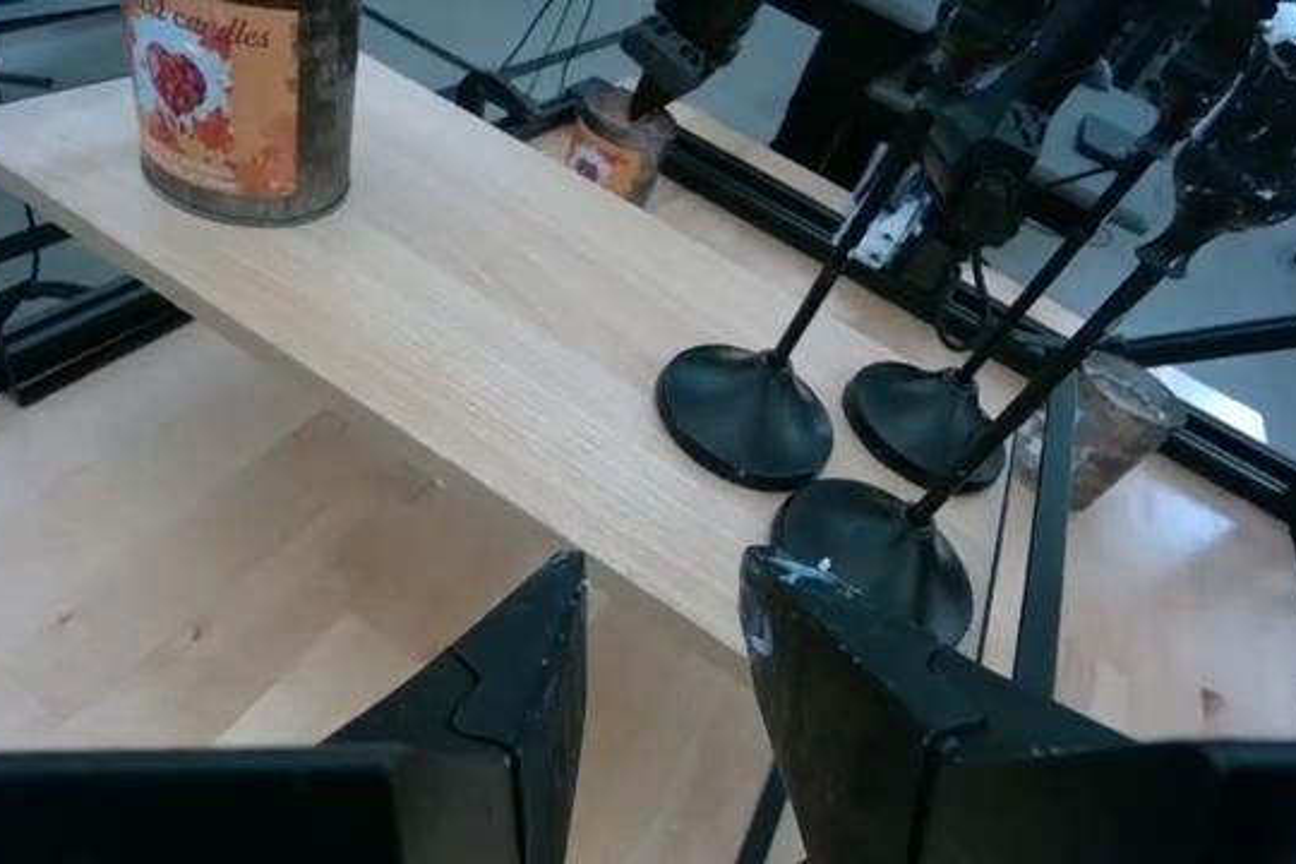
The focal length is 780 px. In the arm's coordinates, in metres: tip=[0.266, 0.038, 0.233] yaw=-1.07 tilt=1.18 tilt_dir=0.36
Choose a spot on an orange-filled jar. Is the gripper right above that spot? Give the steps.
Orange-filled jar: pixel (241, 63)
Going straight down, the gripper lands: below the image
Error right in the image ≈ -0.114 m
Error up in the image ≈ 0.188 m
Image right, in the arm's axes = (cos(yaw), sin(yaw)) = (cos(-1.07), sin(-1.07)) = (0.480, -0.877)
Image up, in the arm's axes = (-sin(yaw), cos(yaw)) = (0.877, 0.480)
Move = error right * image right + error up * image up = -0.114 * (0.480, -0.877) + 0.188 * (0.877, 0.480) = (0.110, 0.190) m
Goal = tip + move = (0.266, 0.038) + (0.110, 0.190) = (0.376, 0.228) m
Distance to move = sqrt(0.110^2 + 0.190^2) = 0.220 m
Lined up (within 0.02 m)? 0.220 >= 0.02, so no
